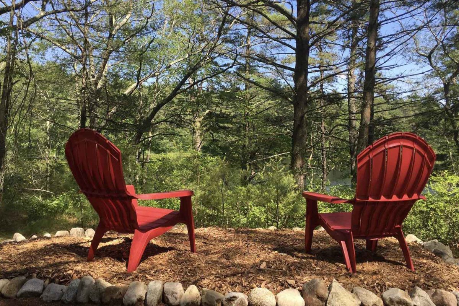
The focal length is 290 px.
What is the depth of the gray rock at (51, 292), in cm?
202.3
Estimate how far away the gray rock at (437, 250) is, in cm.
305.9
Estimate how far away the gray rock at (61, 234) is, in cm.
352.7
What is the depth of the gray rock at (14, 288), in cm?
208.0
